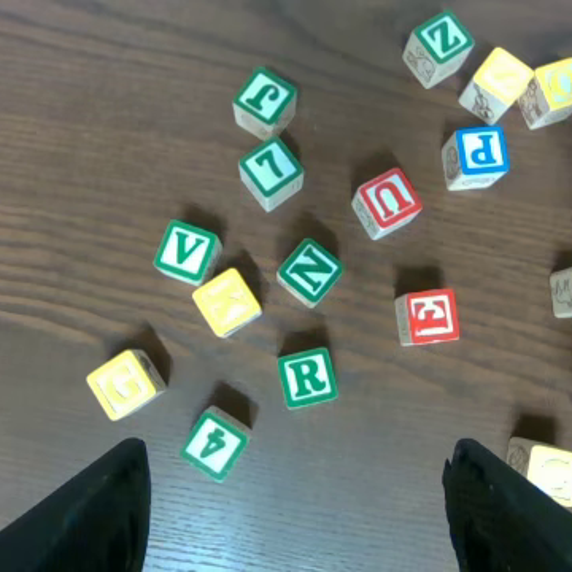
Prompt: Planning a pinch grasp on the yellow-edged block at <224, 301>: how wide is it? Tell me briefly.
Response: The real width of the yellow-edged block at <224, 301> is roughly 2.9 cm.

